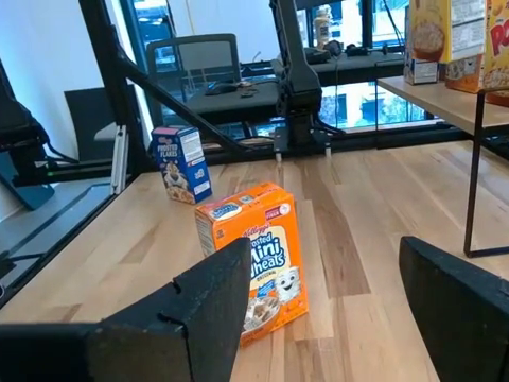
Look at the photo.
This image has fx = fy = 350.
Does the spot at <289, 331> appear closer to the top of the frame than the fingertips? No.
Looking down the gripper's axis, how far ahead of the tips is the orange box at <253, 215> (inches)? Estimated 5.9 in.
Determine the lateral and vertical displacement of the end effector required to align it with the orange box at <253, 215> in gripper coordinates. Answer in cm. To line the gripper up with the orange box at <253, 215> in its own frame, it should move 4.5 cm to the left and 5.7 cm down.
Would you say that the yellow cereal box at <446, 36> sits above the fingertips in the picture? Yes.
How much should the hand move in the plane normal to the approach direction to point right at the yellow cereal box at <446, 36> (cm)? Move the gripper 13.1 cm to the right and 7.9 cm up.
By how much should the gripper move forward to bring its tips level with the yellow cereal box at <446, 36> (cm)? About 26.3 cm.
